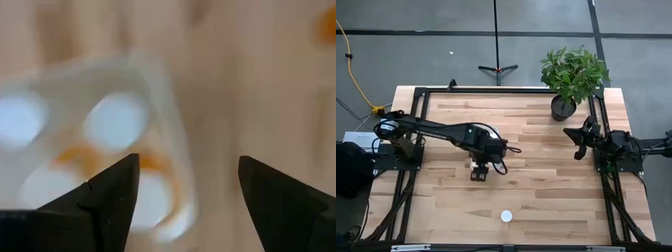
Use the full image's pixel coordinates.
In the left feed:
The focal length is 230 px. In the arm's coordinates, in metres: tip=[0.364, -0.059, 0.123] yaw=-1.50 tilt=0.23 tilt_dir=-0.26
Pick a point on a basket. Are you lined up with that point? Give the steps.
Basket: at (164, 105)
Where the gripper would land: (173, 130)
Gap right in the picture ~ -0.008 m
Gap up in the picture ~ 0.027 m
Picture right, in the arm's axes = (cos(yaw), sin(yaw)) = (cos(-1.50), sin(-1.50)) = (0.071, -0.997)
Picture up, in the arm's axes = (-sin(yaw), cos(yaw)) = (0.997, 0.071)
Move = gap right * picture right + gap up * picture up = -0.008 * (0.071, -0.997) + 0.027 * (0.997, 0.071) = (0.026, 0.010) m
Target = tip + move = (0.364, -0.059) + (0.026, 0.010) = (0.390, -0.049) m
Distance to move = sqrt(0.026**2 + 0.010**2) = 0.028 m
Lined up (within 0.02 m)? 0.028 >= 0.02, so no
